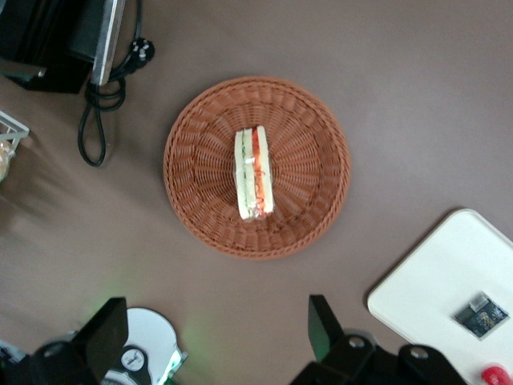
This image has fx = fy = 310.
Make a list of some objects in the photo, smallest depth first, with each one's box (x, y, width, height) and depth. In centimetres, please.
1. wrapped sandwich: [234, 125, 40, 96], 45.6 cm
2. brown wicker basket: [164, 77, 186, 183], 51.9 cm
3. white plastic tray: [368, 209, 145, 176], 57.0 cm

